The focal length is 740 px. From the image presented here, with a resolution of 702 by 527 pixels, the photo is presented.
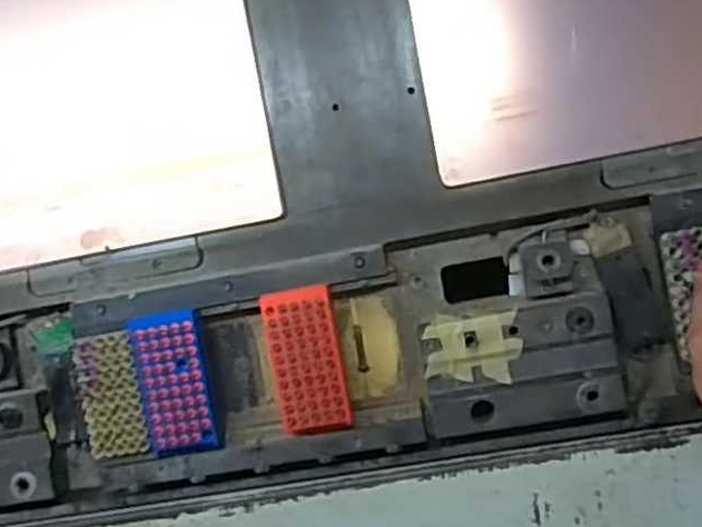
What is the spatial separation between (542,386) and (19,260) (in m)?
0.44

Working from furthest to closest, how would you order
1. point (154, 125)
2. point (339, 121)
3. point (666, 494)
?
point (154, 125)
point (339, 121)
point (666, 494)

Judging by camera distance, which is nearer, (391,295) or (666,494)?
(666,494)

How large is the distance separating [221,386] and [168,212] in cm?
15.5

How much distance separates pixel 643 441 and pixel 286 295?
0.932 feet

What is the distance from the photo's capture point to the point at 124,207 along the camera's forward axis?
61.8 centimetres

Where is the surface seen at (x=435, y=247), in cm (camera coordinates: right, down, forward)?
(6.9, -1.3, 60.8)

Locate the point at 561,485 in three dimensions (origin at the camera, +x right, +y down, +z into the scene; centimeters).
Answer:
(15.1, 16.0, 53.5)

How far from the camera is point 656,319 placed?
58.1cm

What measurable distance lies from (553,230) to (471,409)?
15.6cm

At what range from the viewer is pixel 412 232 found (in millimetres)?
591

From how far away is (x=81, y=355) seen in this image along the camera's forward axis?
603mm

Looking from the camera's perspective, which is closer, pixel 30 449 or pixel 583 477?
pixel 583 477

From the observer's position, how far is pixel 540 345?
58.1 cm

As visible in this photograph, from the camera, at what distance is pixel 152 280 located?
24.24 inches

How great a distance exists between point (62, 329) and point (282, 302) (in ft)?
0.65

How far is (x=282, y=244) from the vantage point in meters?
0.61

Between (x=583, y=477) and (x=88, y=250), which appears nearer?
(x=583, y=477)

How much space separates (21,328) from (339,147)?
32.0 centimetres

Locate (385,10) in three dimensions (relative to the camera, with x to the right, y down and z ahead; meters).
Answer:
(0.027, -0.197, 0.580)

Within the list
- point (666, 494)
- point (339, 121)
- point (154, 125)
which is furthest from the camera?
point (154, 125)

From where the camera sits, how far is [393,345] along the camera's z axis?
0.62m

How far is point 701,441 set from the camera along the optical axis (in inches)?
20.54
